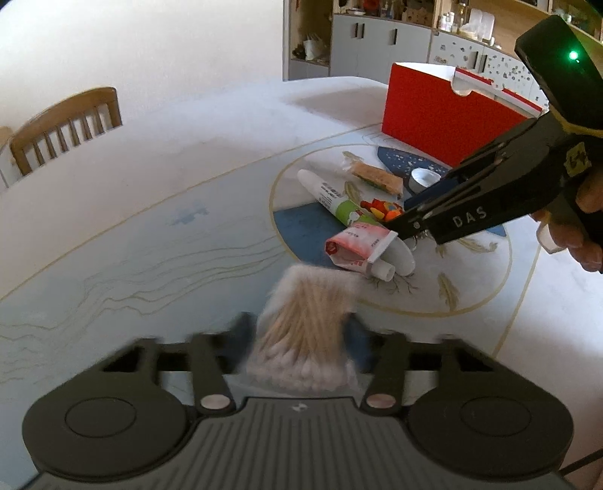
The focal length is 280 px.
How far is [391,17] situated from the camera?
170.7 cm

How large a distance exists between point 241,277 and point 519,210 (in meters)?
0.172

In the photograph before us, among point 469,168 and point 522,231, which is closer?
point 469,168

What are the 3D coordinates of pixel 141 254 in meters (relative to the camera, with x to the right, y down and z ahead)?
(-0.126, 0.003, 0.201)

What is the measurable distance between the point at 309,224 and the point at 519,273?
0.648ft

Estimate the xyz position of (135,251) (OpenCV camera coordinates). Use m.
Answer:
(-0.133, 0.000, 0.203)

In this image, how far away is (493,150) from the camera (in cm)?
16.4

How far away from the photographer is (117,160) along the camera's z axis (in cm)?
30.9

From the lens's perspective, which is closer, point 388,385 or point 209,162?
point 388,385

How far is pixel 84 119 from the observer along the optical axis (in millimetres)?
711

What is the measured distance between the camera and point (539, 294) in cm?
18.2

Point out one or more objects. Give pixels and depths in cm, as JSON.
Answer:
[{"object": "walls", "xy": [251, 44], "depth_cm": 102.1}]

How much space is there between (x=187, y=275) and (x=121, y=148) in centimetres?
28.2

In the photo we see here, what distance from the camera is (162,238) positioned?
214mm

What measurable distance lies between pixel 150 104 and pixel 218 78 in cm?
32.3

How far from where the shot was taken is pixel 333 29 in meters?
1.969

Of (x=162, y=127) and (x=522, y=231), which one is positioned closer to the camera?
(x=522, y=231)

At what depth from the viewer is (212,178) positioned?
10.78 inches
